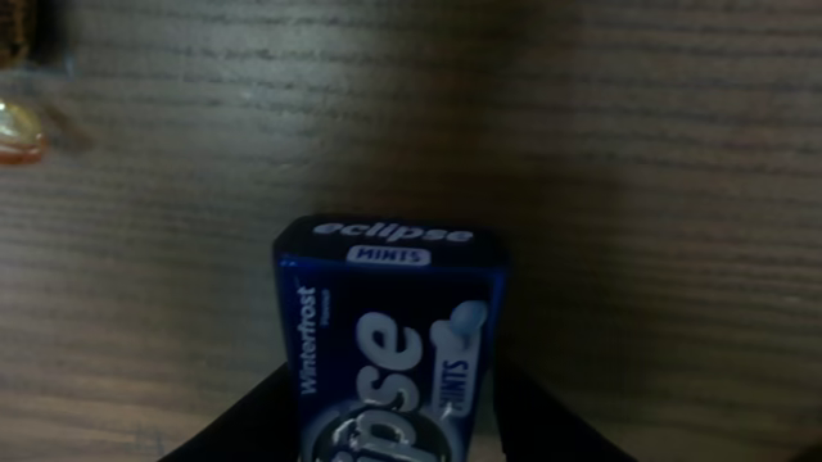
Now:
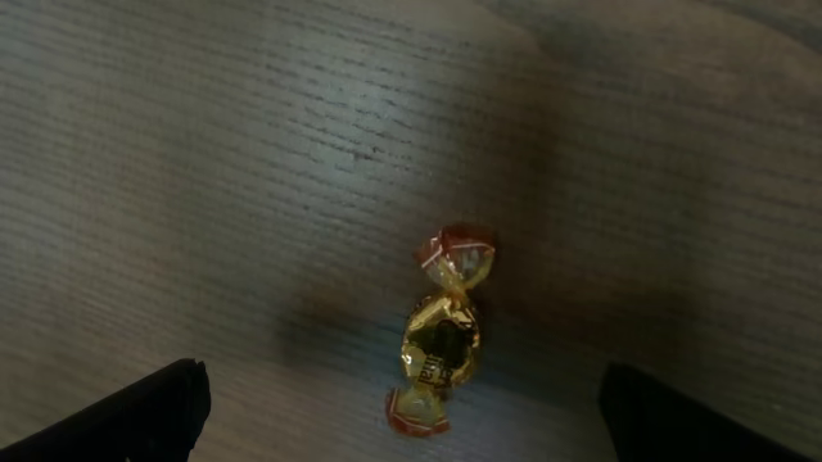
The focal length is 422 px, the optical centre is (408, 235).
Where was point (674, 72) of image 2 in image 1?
out of view
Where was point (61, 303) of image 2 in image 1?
out of view
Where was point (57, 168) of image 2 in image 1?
out of view
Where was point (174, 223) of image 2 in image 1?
out of view
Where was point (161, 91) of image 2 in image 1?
out of view
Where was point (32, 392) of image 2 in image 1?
out of view
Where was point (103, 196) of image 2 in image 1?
out of view
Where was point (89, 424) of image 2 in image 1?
on the gripper
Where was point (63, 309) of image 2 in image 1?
out of view
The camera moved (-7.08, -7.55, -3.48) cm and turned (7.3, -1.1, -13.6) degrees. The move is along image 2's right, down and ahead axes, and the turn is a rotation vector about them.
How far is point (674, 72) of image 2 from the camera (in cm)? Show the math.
Same point in image 1: out of view, so can't triangulate
Estimated depth ≈ 9.5 cm
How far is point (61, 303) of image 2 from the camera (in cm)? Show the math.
Same point in image 1: out of view, so can't triangulate
Estimated depth ≈ 13.1 cm
